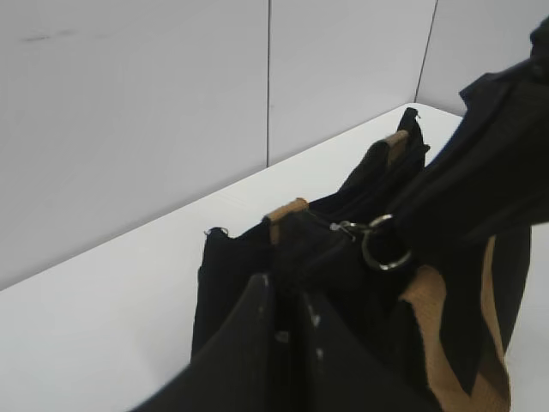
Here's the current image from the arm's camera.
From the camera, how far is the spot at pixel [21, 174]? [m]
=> 0.395 metres.
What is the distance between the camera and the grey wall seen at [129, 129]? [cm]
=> 44.9 centimetres.
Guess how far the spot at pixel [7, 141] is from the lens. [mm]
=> 374 millimetres.
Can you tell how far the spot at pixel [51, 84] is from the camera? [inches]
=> 14.9 inches.
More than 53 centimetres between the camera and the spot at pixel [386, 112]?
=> Yes.
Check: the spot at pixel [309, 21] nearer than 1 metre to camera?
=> Yes.
